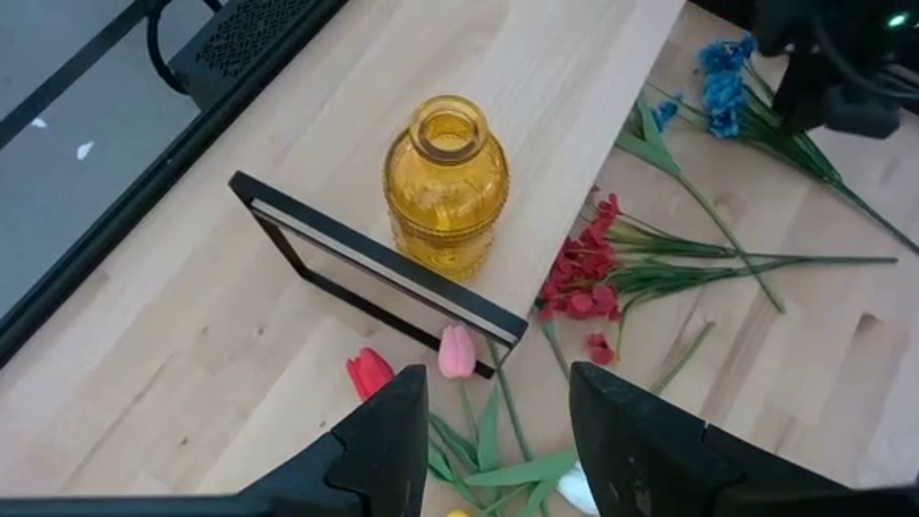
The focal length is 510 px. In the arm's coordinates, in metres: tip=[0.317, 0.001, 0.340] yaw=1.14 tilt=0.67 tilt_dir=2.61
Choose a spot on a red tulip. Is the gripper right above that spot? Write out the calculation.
Red tulip: at (369, 375)
Going straight down, the gripper lands at: (428, 436)
Offset right in the picture ≈ -0.051 m
Offset up in the picture ≈ 0.048 m
Picture right, in the arm's axes = (cos(yaw), sin(yaw)) = (cos(1.14), sin(1.14)) = (0.418, 0.909)
Picture up, in the arm's axes = (-sin(yaw), cos(yaw)) = (-0.909, 0.418)
Move = offset right × picture right + offset up × picture up = -0.051 × (0.418, 0.909) + 0.048 × (-0.909, 0.418) = (-0.065, -0.026) m
New position = tip + move = (0.317, 0.001) + (-0.065, -0.026) = (0.252, -0.025) m
Length of the move = √((-0.065)² + (-0.026)²) = 0.070 m
Lined up (within 0.02 m)? 0.070 ≥ 0.02, so no
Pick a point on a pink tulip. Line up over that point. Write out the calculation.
Pink tulip: at (459, 348)
Going straight down, the gripper lands at: (428, 436)
Offset right in the picture ≈ 0.025 m
Offset up in the picture ≈ 0.072 m
Picture right, in the arm's axes = (cos(yaw), sin(yaw)) = (cos(1.14), sin(1.14)) = (0.418, 0.909)
Picture up, in the arm's axes = (-sin(yaw), cos(yaw)) = (-0.909, 0.418)
Move = offset right × picture right + offset up × picture up = 0.025 × (0.418, 0.909) + 0.072 × (-0.909, 0.418) = (-0.055, 0.053) m
New position = tip + move = (0.317, 0.001) + (-0.055, 0.053) = (0.262, 0.054) m
Length of the move = √((-0.055)² + 0.053²) = 0.076 m
Lined up already (within 0.02 m)? 0.076 ≥ 0.02, so no
